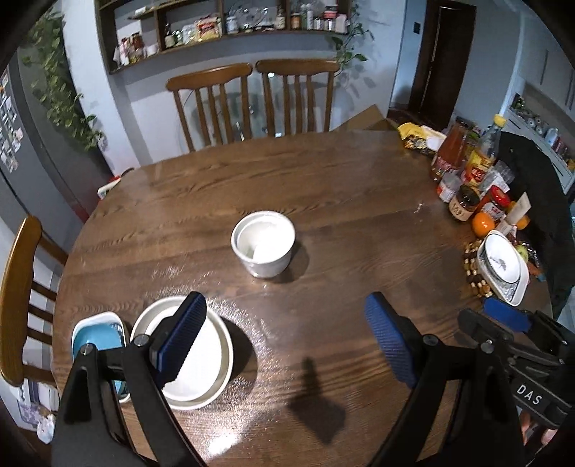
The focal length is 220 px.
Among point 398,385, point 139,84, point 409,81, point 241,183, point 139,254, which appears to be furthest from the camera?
point 409,81

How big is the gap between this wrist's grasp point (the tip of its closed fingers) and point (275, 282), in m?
0.191

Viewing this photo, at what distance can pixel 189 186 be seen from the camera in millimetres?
447

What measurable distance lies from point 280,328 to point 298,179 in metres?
0.302

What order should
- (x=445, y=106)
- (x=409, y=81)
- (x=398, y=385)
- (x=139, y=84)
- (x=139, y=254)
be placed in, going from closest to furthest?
(x=398, y=385)
(x=139, y=254)
(x=139, y=84)
(x=445, y=106)
(x=409, y=81)

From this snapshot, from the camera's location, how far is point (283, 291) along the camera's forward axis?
309 mm

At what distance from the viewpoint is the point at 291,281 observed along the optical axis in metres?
0.319

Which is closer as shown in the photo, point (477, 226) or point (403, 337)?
point (403, 337)

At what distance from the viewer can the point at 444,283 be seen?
12.07 inches

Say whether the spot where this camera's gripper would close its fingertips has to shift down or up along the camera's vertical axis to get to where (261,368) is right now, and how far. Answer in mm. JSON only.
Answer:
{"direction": "down", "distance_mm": 137}

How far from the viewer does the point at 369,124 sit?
52.67 inches

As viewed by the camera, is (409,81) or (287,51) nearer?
(287,51)

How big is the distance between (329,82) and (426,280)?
1.101 meters

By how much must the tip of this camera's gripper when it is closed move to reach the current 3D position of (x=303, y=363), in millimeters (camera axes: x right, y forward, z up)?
(19, 117, -131)

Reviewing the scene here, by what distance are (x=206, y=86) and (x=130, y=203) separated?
0.784 metres

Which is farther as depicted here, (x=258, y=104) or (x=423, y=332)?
(x=258, y=104)

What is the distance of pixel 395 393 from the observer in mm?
213

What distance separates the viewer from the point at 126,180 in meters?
0.479

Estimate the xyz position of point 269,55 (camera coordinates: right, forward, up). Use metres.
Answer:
(-0.109, 0.918, 0.996)

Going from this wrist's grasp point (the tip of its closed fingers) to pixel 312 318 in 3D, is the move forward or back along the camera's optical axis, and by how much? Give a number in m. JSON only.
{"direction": "forward", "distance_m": 0.154}

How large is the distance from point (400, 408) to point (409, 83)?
12.553ft

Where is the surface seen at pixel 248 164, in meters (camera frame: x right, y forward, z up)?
(-0.093, 0.487, 0.163)

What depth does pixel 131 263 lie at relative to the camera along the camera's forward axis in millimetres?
331

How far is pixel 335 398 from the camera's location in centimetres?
21.8

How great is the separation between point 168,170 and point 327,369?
1.816 ft

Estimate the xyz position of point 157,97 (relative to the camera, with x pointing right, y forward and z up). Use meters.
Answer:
(-0.775, 0.941, 0.808)

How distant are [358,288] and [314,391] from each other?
0.532 feet
